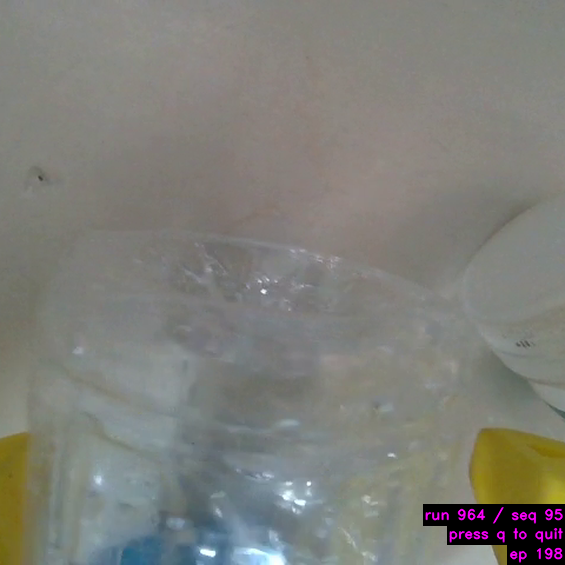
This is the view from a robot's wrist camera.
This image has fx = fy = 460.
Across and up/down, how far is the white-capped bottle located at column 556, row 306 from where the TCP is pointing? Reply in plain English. The move is 5.7 centimeters to the right and 2.9 centimeters up.
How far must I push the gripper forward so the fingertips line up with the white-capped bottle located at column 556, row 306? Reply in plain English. Roughly 0.9 centimeters ahead of the tips.
